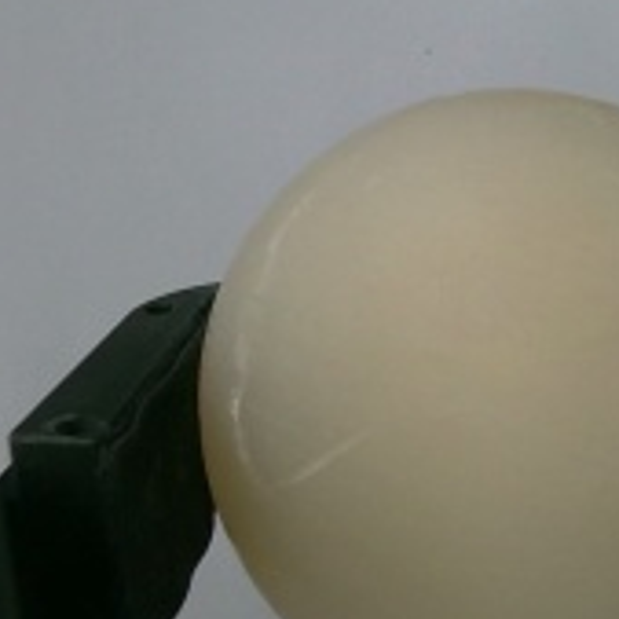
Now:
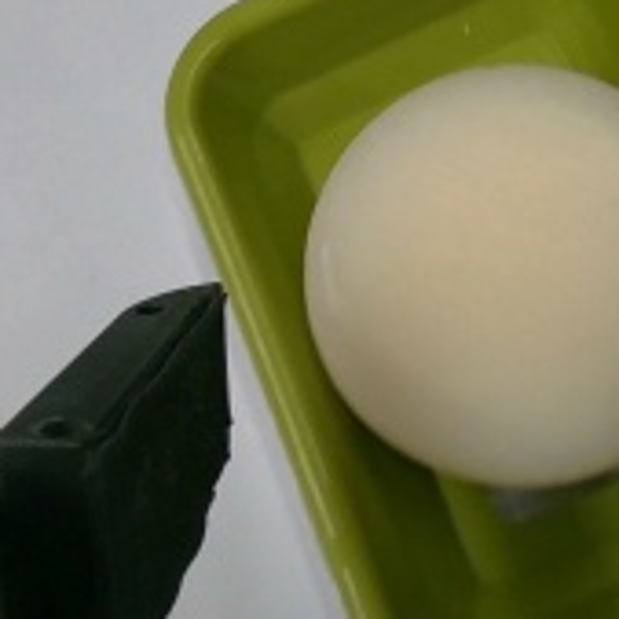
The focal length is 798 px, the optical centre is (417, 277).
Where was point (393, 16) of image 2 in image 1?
out of view
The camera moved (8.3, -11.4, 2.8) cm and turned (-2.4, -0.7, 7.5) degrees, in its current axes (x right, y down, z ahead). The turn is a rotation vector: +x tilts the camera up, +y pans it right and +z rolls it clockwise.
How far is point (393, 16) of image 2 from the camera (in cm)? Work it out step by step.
In image 1: out of view, so can't triangulate
Depth by eye ≈ 15.0 cm
